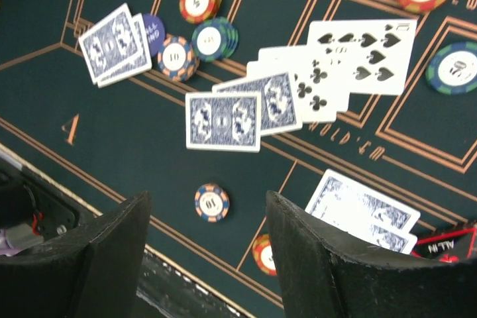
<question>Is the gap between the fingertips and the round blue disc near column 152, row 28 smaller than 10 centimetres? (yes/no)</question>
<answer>no</answer>
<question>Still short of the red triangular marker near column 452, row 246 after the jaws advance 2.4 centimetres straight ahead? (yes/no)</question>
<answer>yes</answer>
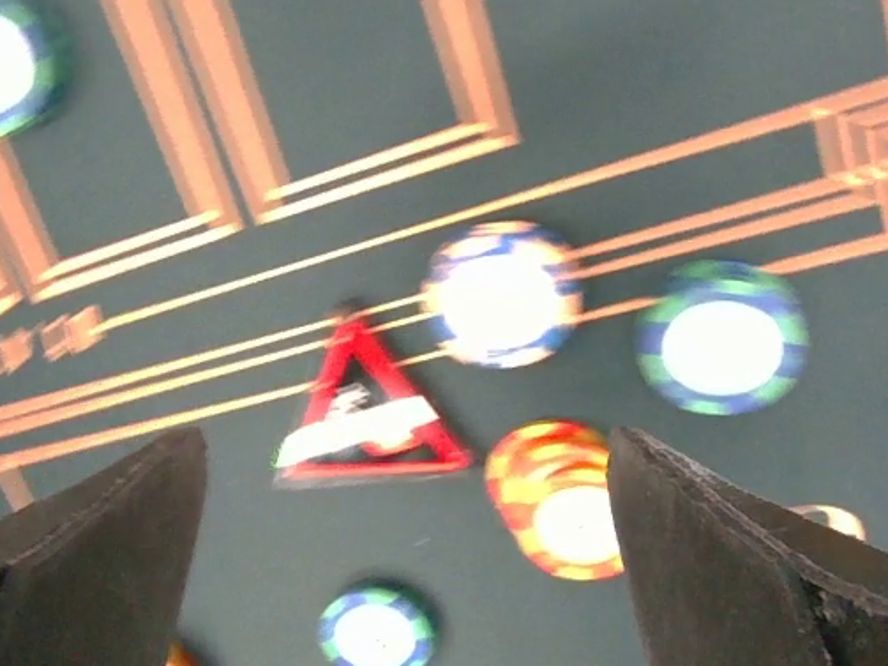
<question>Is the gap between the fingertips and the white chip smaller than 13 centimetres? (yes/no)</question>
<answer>yes</answer>
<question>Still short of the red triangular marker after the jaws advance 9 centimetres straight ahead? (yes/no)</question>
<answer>no</answer>
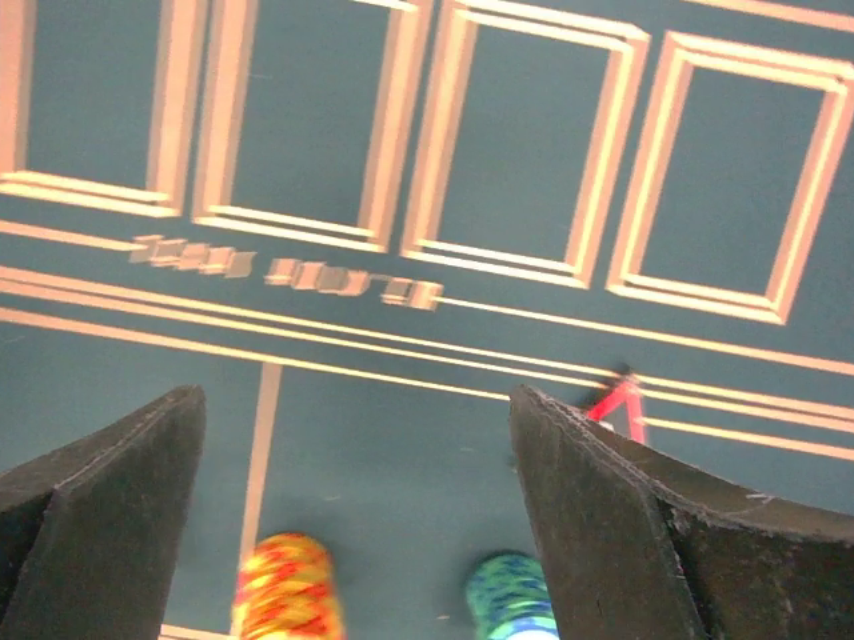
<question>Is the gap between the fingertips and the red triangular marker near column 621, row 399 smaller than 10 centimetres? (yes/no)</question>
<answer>no</answer>
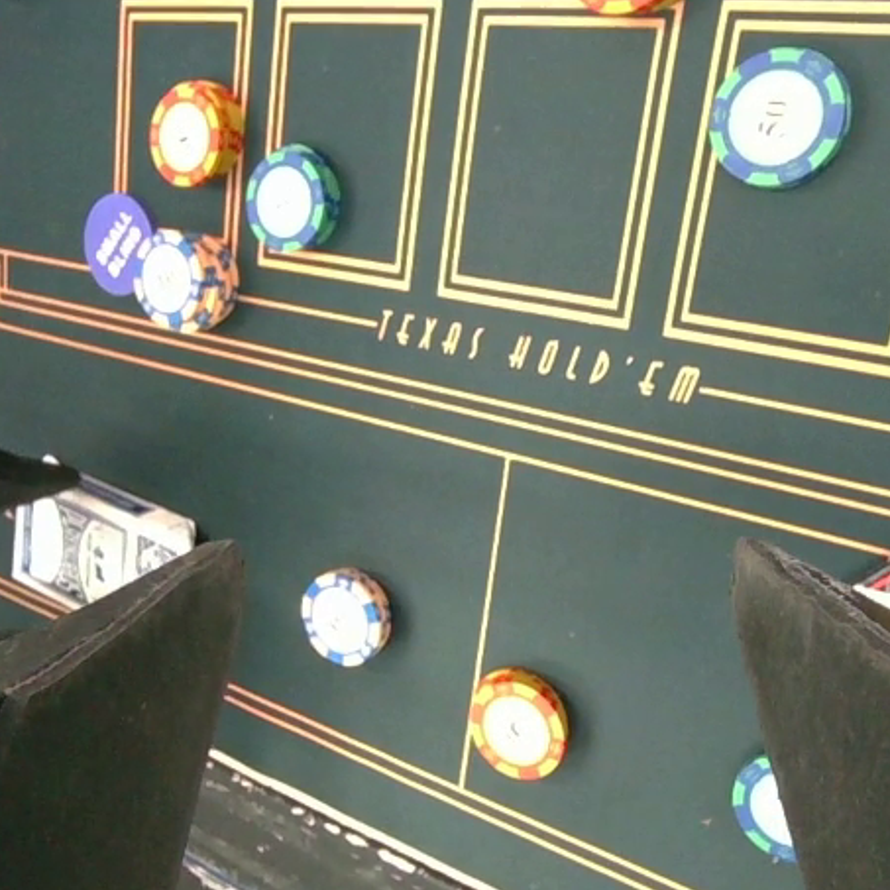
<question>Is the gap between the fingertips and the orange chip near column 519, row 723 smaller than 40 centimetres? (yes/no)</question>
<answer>yes</answer>
